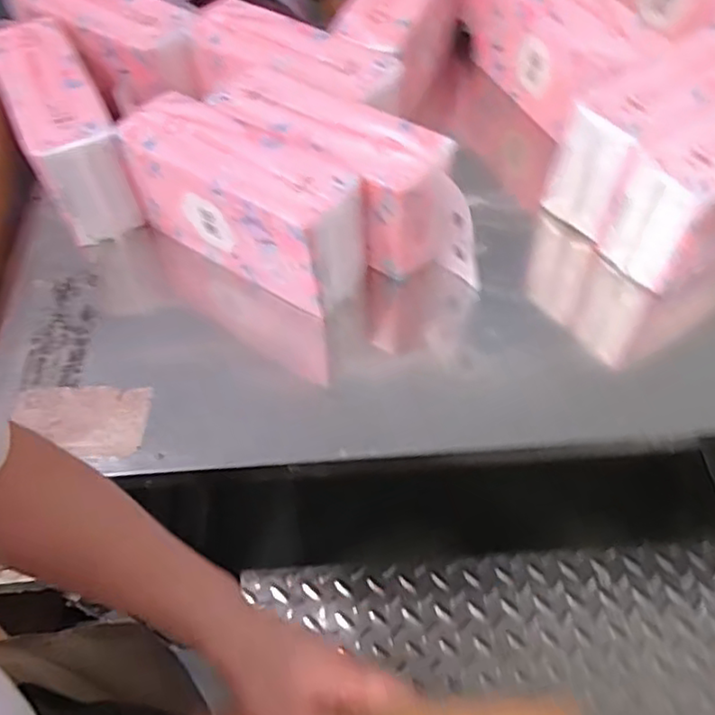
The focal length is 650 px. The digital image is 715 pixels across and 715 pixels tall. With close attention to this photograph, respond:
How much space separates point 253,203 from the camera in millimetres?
570

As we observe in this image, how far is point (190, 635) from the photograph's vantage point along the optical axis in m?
0.40

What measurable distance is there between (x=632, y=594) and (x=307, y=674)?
582 mm

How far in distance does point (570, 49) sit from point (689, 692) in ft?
2.49

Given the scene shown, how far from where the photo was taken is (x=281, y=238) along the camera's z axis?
58.9 centimetres

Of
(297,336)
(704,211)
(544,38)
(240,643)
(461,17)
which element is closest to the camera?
(240,643)

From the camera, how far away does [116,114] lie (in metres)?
0.66

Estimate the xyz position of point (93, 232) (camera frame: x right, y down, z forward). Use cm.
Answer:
(-28.7, -13.6, 69.9)

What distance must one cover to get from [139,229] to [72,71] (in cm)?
18.0

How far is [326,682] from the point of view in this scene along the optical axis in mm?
396

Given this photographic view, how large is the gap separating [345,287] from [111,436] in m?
0.28

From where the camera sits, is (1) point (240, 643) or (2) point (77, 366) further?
(2) point (77, 366)

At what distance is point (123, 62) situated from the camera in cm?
74.1

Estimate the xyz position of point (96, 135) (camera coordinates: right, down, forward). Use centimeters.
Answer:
(-25.5, -21.6, 62.5)

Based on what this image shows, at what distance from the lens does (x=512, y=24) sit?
0.80 metres

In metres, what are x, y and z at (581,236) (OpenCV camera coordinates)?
(0.246, -0.134, 0.722)

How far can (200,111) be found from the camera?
2.124 ft

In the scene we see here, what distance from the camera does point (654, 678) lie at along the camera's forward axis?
77.3 cm

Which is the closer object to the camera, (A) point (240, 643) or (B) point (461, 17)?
(A) point (240, 643)

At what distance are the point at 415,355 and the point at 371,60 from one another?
32.4cm

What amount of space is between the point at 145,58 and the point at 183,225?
0.21 m

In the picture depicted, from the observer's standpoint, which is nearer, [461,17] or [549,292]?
[549,292]

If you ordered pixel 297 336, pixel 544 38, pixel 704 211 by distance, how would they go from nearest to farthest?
1. pixel 704 211
2. pixel 297 336
3. pixel 544 38
